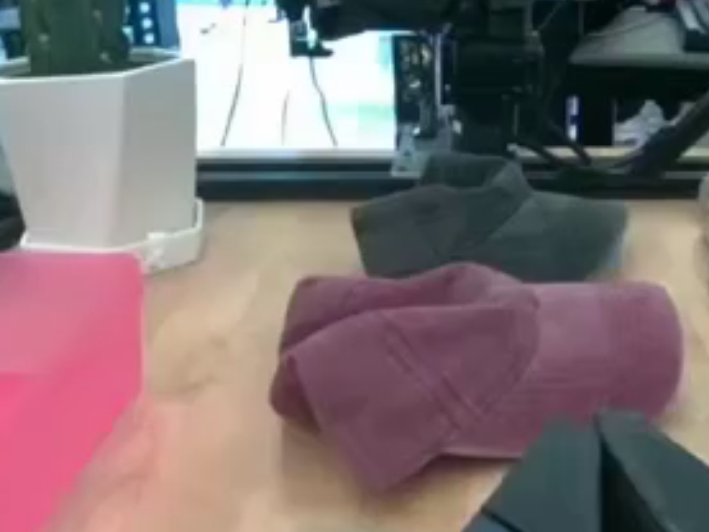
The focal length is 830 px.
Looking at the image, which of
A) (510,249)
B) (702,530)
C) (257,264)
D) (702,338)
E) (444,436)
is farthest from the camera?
(257,264)

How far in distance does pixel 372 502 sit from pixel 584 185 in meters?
0.445

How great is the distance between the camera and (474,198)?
1.882 feet

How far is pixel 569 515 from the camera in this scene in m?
0.071

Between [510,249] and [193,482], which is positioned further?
[510,249]

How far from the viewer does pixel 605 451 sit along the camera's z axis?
0.086 metres

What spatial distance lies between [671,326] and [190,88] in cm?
37.4

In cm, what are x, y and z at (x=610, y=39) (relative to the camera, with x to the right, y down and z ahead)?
(36.9, -32.9, 116.0)

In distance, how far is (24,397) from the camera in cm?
34.6

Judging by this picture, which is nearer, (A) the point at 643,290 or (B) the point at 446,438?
(B) the point at 446,438

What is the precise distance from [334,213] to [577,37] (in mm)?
571

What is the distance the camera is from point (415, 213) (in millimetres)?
571

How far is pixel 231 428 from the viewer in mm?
428

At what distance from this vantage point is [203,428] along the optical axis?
430 millimetres

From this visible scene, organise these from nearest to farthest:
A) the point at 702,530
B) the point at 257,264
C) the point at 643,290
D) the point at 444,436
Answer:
the point at 702,530 → the point at 444,436 → the point at 643,290 → the point at 257,264

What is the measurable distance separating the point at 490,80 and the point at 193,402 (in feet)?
1.255

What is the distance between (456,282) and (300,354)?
0.098 m

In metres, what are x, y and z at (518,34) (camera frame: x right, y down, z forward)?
(0.129, -0.182, 0.643)

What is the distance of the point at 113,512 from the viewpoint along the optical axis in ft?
1.228

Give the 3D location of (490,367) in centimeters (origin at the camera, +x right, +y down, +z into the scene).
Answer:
(6.3, 4.6, 37.5)

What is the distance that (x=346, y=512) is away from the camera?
35.7 centimetres

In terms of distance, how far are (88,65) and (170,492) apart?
322 mm
